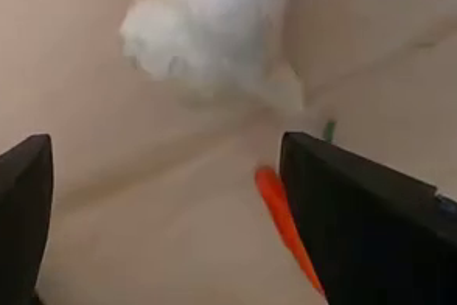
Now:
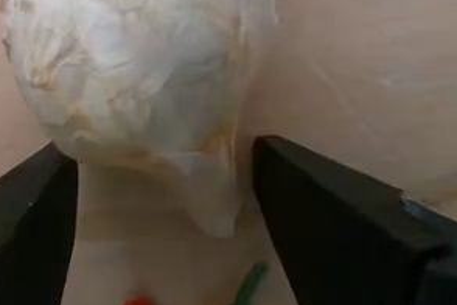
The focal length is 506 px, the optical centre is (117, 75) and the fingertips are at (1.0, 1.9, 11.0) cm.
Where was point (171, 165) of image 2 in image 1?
[252, 92]
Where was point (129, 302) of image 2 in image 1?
[256, 172]
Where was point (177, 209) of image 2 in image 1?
[263, 107]
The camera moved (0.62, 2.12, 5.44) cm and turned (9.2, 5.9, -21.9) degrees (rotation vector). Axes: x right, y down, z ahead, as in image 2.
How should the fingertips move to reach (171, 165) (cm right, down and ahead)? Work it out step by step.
Same point in image 1: (252, 92)
Lens distortion: small
Corrected for the turn = (252, 92) rotated by (-9.2, -5.9, 21.9) degrees = (170, 211)
Disparity in y = 211 - 165 = 46 px
Pixels from centre = 211 - 75 = 136 px
Depth = (focal length * move down - pixels from centre * move ahead) / disparity = (506 * 2.12 - 136 * 5.44) / 46 = (1072.72 - 739.84) / 46 = 332.88 / 46 = 7.2 cm
Right of the camera = (x - centre x) * depth / focal length = (171 - 117) * 7.2 / 506 = 0.8 cm
Down from the camera = (y - centre y) * depth / focal length = (165 - 75) * 7.2 / 506 = 1.3 cm
From the fingertips = (right, down, depth) - fingertips = (0.8, 1.3, 7.2) - (1.0, 1.9, 11.0) = (-0.2, -0.6, -3.8) cm
Would closing now pinch that exact spot? no
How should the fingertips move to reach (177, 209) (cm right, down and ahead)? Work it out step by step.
Same point in image 1: (263, 107)
Lens distortion: small
Corrected for the turn = (263, 107) rotated by (-9.2, -5.9, 21.9) degrees = (175, 230)
Disparity in y = 230 - 209 = 21 px
Pixels from centre = 230 - 75 = 155 px
Depth = (focal length * move down - pixels from centre * move ahead) / disparity = (506 * 2.12 - 155 * 5.44) / 21 = (1072.72 - 843.2) / 21 = 229.52 / 21 = 10.9 cm
Right of the camera = (x - centre x) * depth / focal length = (177 - 117) * 10.9 / 506 = 1.3 cm
Down from the camera = (y - centre y) * depth / focal length = (209 - 75) * 10.9 / 506 = 2.9 cm
From the fingertips = (right, down, depth) - fingertips = (1.3, 2.9, 10.9) - (1.0, 1.9, 11.0) = (0.3, 1.0, -0.1) cm
Would closing now pinch that exact spot? yes
